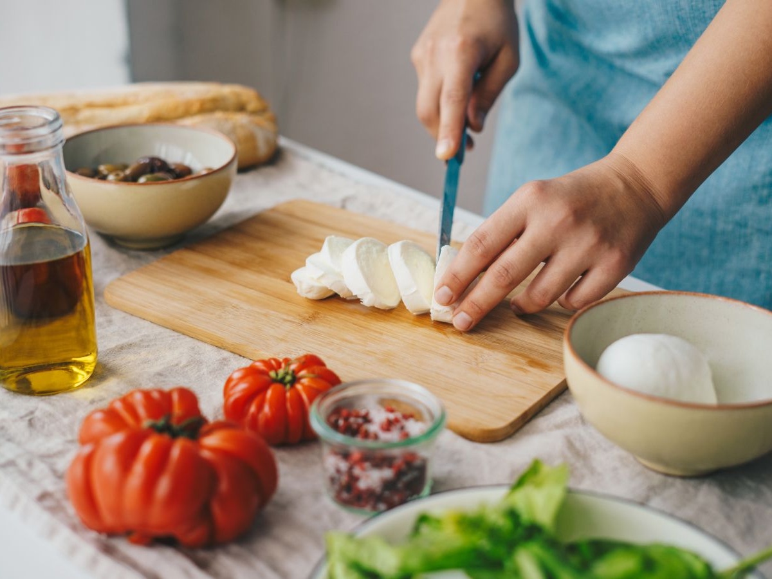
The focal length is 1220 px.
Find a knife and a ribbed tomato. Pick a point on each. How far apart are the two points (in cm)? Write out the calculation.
Knife: pixel (450, 193), depth ≈ 90.4 cm
Ribbed tomato: pixel (168, 471), depth ≈ 58.1 cm
Offset across the image ≈ 21.9 cm
Depth offset = 90.4 - 58.1 = 32.3 cm
Straight-line distance = √(offset across the image² + depth offset²) = √(21.9² + 32.3²) = 39.0 cm
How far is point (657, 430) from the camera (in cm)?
62.1
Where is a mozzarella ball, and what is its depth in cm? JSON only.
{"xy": [659, 367], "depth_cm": 64.4}
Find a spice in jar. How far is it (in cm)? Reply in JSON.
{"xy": [375, 464], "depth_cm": 61.6}
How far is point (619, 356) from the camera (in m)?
0.658
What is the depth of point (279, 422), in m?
0.678
